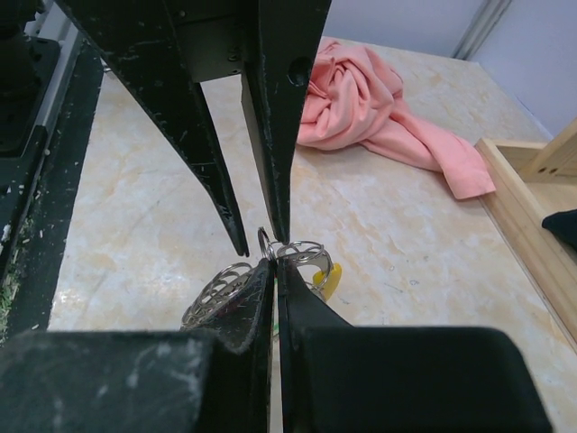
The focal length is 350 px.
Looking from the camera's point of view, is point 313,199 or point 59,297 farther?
point 313,199

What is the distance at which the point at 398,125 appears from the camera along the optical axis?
46.8 centimetres

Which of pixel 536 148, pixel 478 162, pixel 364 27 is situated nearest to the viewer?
pixel 478 162

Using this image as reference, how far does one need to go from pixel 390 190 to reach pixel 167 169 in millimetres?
254

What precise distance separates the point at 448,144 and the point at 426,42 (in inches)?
16.79

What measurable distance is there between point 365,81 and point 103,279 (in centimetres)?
34.2

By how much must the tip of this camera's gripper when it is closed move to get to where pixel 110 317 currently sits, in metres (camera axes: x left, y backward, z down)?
(0.127, -0.109, 0.052)

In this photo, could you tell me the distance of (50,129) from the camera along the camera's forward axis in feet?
1.193

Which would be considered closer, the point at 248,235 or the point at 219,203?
the point at 219,203

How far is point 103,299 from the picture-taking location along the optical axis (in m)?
0.264

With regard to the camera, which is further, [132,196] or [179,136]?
[132,196]

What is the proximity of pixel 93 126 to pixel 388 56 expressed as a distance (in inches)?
20.87

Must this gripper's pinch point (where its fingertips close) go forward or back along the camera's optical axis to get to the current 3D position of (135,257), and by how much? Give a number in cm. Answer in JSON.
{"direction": "forward", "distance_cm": 14.3}

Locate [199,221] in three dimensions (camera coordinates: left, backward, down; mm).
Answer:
(83, -329, 2)

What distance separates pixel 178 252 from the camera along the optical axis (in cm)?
30.4

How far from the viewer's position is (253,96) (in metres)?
0.120

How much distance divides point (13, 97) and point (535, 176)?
643mm

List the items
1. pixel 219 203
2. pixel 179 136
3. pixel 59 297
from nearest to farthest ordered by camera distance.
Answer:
1. pixel 179 136
2. pixel 219 203
3. pixel 59 297

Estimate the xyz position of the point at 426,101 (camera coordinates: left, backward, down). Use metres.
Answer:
(-0.230, -0.584, -0.196)

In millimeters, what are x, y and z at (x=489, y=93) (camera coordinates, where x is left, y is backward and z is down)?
(-387, -670, -242)

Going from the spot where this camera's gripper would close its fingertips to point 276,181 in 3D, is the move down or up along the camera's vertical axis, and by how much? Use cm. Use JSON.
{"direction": "up", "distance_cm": 3.4}

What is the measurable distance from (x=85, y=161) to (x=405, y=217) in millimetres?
339

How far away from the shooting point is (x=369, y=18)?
68.7cm

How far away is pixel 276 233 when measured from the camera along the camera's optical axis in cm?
15.4

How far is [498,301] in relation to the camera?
35.7 centimetres

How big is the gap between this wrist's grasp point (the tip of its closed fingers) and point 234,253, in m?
0.173

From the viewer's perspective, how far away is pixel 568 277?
347 mm
